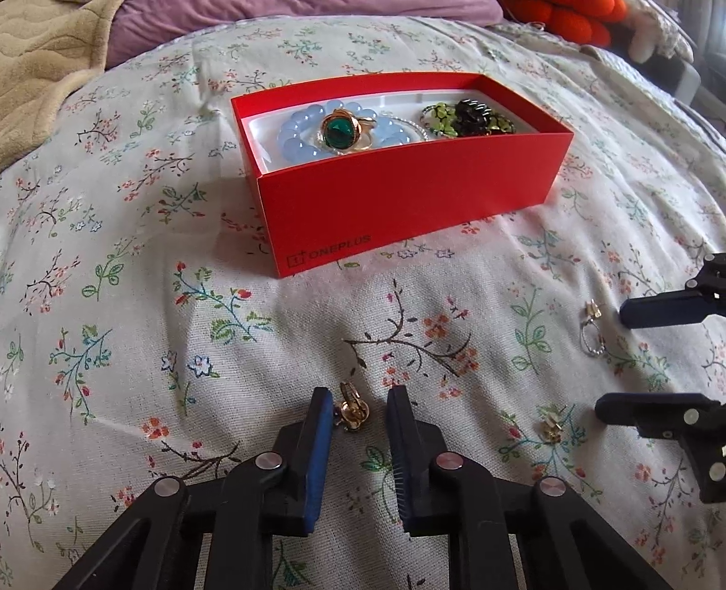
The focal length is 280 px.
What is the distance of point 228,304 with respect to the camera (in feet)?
0.443

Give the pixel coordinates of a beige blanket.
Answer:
(41,59)

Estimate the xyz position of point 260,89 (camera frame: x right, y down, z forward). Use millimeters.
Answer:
(-95, -199, 250)

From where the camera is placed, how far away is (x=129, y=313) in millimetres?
128

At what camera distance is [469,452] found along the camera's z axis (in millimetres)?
112

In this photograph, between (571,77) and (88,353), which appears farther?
(571,77)

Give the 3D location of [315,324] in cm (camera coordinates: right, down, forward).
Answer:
(-2.0, 0.8, 13.8)

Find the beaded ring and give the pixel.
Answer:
[592, 338]

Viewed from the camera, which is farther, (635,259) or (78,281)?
(635,259)

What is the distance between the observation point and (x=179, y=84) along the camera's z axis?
0.788ft

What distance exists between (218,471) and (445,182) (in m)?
0.155

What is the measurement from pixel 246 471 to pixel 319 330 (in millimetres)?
73

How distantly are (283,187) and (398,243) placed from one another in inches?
2.82

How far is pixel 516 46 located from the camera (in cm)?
34.0

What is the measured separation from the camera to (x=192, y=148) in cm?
20.3

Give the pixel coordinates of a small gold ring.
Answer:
[351,410]

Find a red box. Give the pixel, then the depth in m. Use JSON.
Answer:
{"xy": [408, 218], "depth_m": 0.157}

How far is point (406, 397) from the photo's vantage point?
0.108 meters

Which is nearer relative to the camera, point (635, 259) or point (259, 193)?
point (259, 193)

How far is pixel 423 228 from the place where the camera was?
0.168m

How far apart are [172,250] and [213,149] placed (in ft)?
0.330
